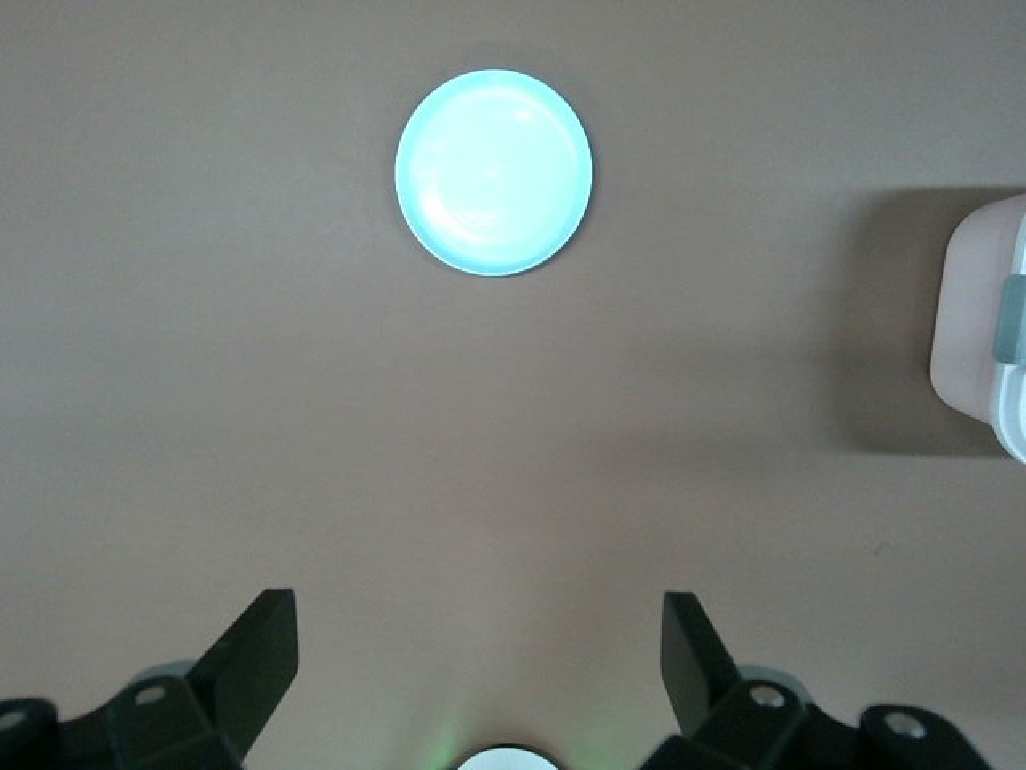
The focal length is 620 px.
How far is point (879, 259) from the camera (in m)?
0.59
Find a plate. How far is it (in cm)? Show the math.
Position in the image: (492, 159)
Opposite edges: (494, 69), (494, 275)
Apparent size = 275 - 69 = 206 px
True size: about 18.6 cm
Distance = focal length * true size / apparent size = 620 * 18.6 / 206 = 56.0 cm
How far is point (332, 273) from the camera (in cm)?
62.7
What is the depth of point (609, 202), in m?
0.60
